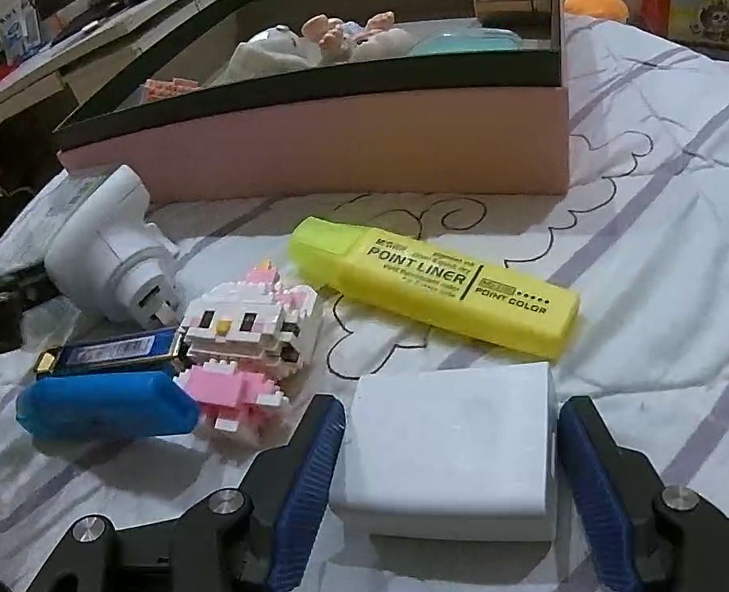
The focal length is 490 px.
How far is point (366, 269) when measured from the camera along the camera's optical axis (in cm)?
15.4

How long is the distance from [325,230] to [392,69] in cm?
6.1

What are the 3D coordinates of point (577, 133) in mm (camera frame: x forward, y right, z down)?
(192, 92, -72)

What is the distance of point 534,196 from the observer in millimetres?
173

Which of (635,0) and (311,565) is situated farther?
(635,0)

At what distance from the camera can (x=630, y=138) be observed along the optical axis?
0.180 m

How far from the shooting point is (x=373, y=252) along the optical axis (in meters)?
0.157

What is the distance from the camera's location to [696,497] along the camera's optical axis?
64 millimetres

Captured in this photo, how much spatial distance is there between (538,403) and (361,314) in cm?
7.3

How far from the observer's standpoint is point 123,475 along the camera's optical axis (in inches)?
5.63

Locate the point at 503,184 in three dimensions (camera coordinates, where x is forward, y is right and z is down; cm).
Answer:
(17.6, 5.2, -4.2)

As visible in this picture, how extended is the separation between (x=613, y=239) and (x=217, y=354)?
0.132 meters

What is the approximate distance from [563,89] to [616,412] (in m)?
0.103

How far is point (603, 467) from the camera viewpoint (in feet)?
0.256

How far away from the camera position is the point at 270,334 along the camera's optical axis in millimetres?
137

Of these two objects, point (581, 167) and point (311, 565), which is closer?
point (311, 565)

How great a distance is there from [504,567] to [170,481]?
0.331 ft

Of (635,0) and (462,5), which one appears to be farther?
(635,0)

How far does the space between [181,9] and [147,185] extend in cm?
105.4

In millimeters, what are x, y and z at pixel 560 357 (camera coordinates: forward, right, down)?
(126, 53, 17)

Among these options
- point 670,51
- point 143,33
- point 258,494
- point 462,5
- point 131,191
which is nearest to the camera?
point 258,494

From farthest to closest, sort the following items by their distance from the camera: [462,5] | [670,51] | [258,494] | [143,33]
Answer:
[143,33] → [462,5] → [670,51] → [258,494]

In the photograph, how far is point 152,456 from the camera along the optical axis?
0.145 m
